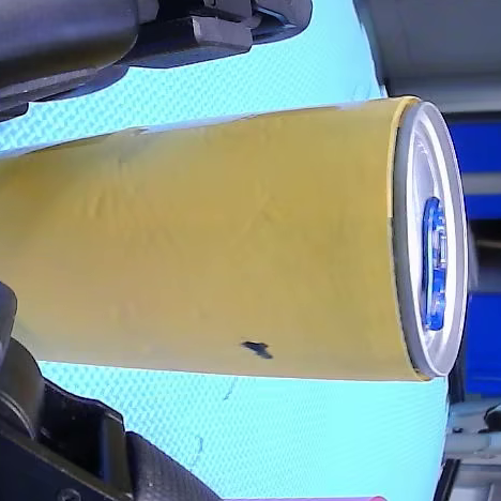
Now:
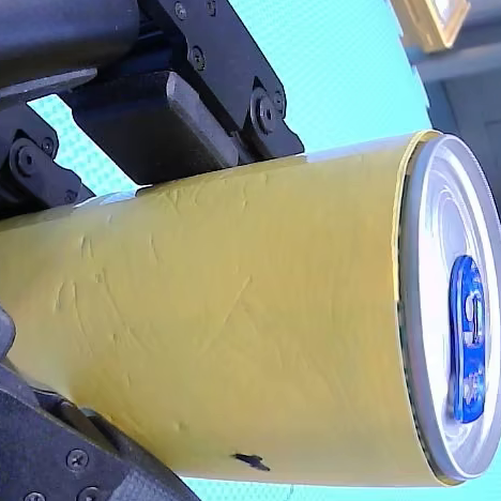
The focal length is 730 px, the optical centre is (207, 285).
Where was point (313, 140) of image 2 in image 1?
hidden
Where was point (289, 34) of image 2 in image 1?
out of view
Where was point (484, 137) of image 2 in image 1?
[401, 9]
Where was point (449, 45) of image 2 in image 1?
out of view
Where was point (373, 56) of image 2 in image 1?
out of view
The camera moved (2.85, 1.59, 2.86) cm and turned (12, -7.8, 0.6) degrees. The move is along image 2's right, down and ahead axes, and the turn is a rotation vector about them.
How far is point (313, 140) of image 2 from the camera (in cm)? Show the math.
Same point in image 1: hidden, so can't triangulate
Depth ≈ 36.4 cm
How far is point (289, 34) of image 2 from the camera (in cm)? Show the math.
Same point in image 1: out of view, so can't triangulate
Depth ≈ 35.7 cm
